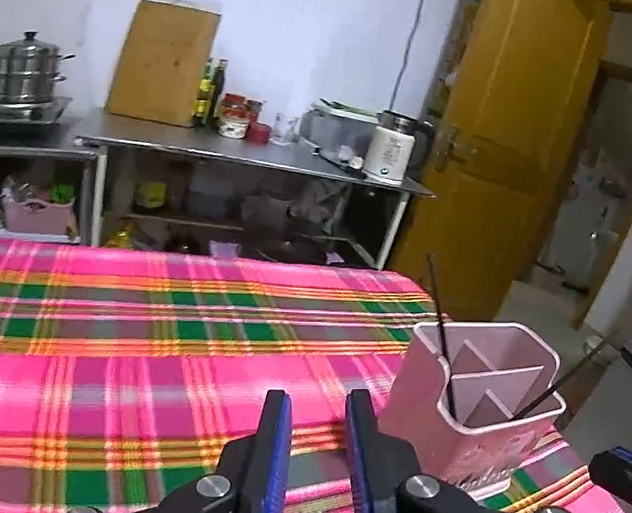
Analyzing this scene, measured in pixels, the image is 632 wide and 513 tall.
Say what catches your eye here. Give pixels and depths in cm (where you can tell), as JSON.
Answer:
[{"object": "steel counter", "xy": [250, 151]}, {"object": "wooden cutting board", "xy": [166, 63], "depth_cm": 137.2}, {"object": "tablecloth", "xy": [81, 362], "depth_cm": 36.9}, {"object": "yellow wooden door", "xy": [525, 101], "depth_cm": 160.6}]

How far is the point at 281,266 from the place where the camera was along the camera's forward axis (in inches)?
27.74

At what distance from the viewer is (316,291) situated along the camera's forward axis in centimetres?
65.1

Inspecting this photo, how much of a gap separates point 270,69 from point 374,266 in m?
0.87

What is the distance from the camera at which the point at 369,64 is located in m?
1.70

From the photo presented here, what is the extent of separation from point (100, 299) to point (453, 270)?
1.68m

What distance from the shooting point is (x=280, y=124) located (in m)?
1.57

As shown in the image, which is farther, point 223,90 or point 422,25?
point 422,25

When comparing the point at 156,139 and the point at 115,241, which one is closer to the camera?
the point at 156,139

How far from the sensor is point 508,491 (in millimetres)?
361

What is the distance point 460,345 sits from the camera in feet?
1.22

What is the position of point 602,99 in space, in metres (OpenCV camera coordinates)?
(2.377, -1.376, 2.883)

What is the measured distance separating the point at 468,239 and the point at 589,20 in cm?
124.8

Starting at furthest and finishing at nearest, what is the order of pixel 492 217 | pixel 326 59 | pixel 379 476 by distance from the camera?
pixel 492 217
pixel 326 59
pixel 379 476

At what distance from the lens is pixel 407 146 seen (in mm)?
1406

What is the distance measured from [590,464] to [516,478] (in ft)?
0.83

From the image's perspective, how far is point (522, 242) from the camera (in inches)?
79.82

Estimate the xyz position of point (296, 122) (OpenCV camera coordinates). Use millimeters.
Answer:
(-79, -546, 1702)
